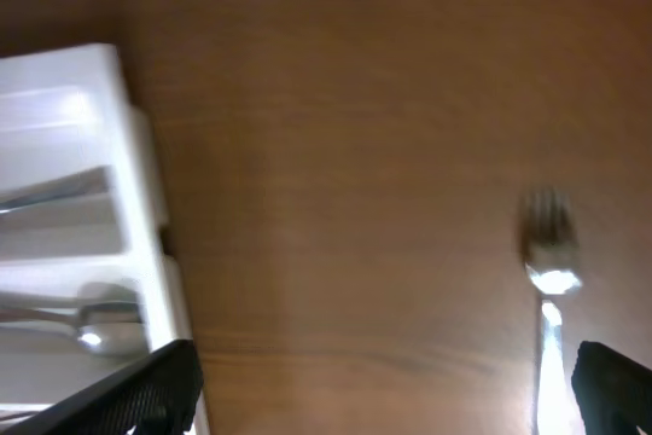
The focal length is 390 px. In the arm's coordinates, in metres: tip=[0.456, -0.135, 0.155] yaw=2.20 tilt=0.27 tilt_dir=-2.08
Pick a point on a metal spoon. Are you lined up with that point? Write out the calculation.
Metal spoon: at (105, 324)
Going straight down, the gripper lands at: (414, 224)
Offset right in the picture ~ -0.237 m
Offset up in the picture ~ -0.086 m
Picture right, in the arm's axes = (cos(yaw), sin(yaw)) = (cos(2.20), sin(2.20)) = (-0.589, 0.808)
Picture up, in the arm's axes = (-sin(yaw), cos(yaw)) = (-0.808, -0.589)
Move = offset right * picture right + offset up * picture up = -0.237 * (-0.589, 0.808) + (-0.086) * (-0.808, -0.589) = (0.209, -0.141) m
New position = tip + move = (0.456, -0.135) + (0.209, -0.141) = (0.665, -0.276) m
Length of the move = sqrt(0.209**2 + (-0.141)**2) = 0.252 m
Lined up (within 0.02 m)? 0.252 >= 0.02, so no
